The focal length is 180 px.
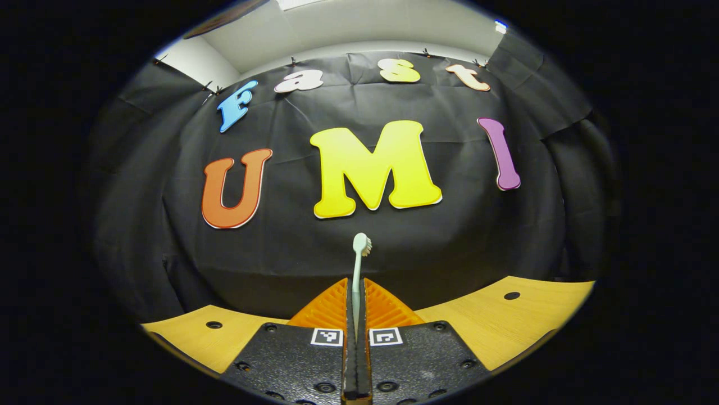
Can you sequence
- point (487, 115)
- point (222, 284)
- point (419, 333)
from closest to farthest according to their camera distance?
point (419, 333) < point (222, 284) < point (487, 115)

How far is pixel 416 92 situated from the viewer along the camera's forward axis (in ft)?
1.676

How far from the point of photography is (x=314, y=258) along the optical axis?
388mm

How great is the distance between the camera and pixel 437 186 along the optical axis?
0.438 m

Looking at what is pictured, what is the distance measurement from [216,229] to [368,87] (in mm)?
731

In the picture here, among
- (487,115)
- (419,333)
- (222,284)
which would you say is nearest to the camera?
(419,333)

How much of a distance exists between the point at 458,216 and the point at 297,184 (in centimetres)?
42.9

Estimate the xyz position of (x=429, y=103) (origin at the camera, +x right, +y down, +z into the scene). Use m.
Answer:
(0.257, -0.420, 0.501)

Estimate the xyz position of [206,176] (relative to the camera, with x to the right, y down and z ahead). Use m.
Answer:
(-0.515, -0.118, 0.445)

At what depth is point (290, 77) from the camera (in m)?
0.534

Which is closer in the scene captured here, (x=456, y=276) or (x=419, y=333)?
(x=419, y=333)

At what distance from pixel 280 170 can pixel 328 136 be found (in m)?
0.176

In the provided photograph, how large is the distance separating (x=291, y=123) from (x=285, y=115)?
0.203ft

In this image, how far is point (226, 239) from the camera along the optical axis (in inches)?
15.50

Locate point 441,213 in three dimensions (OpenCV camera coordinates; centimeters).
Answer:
(21.2, 1.7, 41.8)

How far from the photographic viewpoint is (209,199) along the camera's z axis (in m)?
0.425

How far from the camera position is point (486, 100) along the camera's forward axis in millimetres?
473

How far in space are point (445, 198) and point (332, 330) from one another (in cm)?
44.5

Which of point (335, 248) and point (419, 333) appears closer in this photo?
point (419, 333)

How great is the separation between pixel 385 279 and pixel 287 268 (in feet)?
0.753

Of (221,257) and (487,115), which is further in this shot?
(487,115)

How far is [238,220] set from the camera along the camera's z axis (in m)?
0.413

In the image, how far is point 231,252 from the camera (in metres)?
0.384
